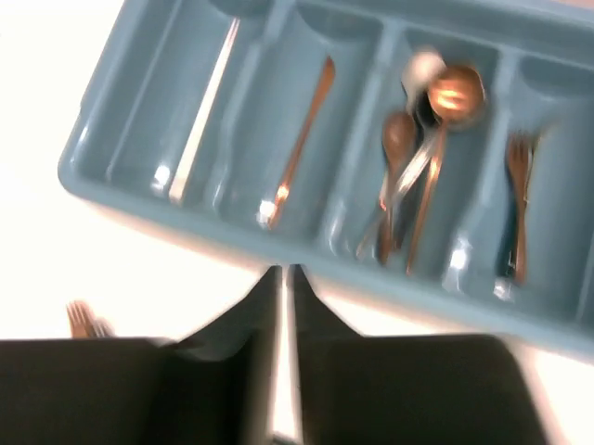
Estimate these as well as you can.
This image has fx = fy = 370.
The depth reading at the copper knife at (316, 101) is 40.9 cm.
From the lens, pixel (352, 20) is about 38.8 cm away.
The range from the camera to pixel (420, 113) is 37.3 cm.
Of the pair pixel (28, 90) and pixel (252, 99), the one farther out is pixel (28, 90).
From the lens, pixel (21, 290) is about 40.9 cm away.
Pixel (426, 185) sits 36.5 cm from the camera.
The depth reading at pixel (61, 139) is 43.7 cm.
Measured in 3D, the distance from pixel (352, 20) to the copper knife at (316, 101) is 9.0 cm.
